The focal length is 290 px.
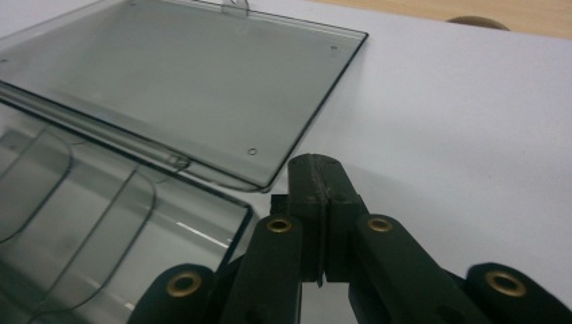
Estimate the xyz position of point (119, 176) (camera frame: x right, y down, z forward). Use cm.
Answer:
(-8.7, 0.8, 15.3)

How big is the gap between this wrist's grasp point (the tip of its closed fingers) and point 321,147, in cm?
3.7

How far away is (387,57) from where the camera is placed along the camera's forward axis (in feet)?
0.536

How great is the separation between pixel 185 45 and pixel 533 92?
19.8 cm

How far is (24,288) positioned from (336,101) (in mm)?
173

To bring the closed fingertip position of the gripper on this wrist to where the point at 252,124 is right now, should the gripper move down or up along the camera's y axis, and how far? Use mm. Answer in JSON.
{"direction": "up", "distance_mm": 26}

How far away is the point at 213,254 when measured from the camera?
0.127 m

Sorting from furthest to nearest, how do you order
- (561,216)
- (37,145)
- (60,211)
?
1. (37,145)
2. (60,211)
3. (561,216)

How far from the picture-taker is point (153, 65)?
0.614ft

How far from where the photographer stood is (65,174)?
15.8cm

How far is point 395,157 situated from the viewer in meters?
0.138

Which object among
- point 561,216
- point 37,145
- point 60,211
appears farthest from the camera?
point 37,145

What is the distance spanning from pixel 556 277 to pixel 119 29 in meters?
0.279

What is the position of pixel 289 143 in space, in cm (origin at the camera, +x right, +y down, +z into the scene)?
(0.2, -0.9, 14.6)

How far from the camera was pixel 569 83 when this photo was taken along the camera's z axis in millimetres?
140

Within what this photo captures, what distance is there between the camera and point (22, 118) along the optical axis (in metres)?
0.183

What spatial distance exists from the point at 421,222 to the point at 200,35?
173mm

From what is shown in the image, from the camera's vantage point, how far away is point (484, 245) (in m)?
0.116

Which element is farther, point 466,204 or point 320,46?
point 320,46

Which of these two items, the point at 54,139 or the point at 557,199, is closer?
the point at 557,199

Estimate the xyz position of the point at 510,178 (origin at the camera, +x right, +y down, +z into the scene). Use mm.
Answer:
(97, 8, 125)

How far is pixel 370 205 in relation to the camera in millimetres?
130

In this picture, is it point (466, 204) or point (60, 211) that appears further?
point (60, 211)

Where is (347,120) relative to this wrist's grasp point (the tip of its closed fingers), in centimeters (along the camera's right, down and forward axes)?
(2.3, -2.7, 3.8)

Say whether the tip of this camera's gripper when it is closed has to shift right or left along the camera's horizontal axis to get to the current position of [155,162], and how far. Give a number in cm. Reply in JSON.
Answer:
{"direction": "left", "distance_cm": 5.4}

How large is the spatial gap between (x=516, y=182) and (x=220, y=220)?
0.130 m

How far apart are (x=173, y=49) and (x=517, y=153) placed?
20.0cm
